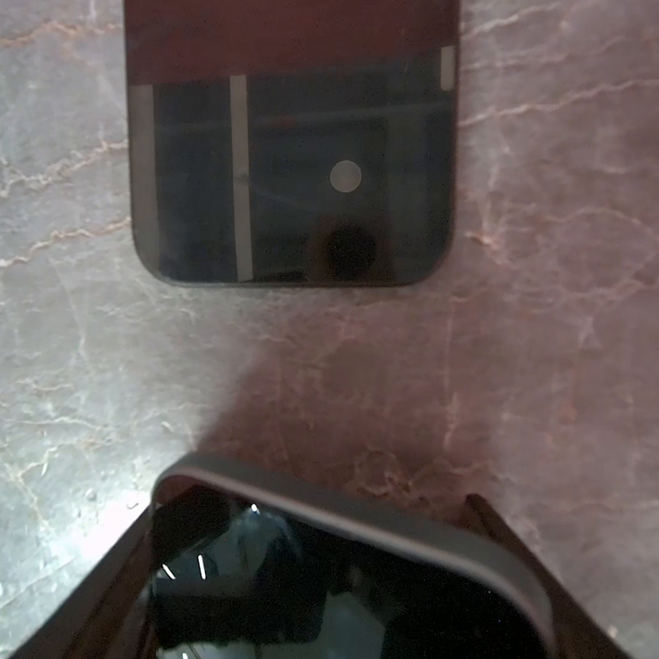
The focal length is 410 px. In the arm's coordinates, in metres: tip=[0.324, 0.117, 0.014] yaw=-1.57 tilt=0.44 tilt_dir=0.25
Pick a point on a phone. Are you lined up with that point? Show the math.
Phone: at (294, 44)
Where the gripper would land: (307, 512)
Error right in the image ≈ -0.002 m
Error up in the image ≈ 0.100 m
Image right, in the arm's axes = (cos(yaw), sin(yaw)) = (cos(-1.57), sin(-1.57)) = (0.001, -1.000)
Image up, in the arm's axes = (-sin(yaw), cos(yaw)) = (1.000, 0.001)
Move = error right · image right + error up · image up = -0.002 · (0.001, -1.000) + 0.100 · (1.000, 0.001) = (0.100, 0.002) m
New position = tip + move = (0.324, 0.117) + (0.100, 0.002) = (0.424, 0.119) m
Length of the move = √(0.100² + 0.002²) = 0.100 m
Lined up (within 0.02 m)? 0.100 ≥ 0.02, so no
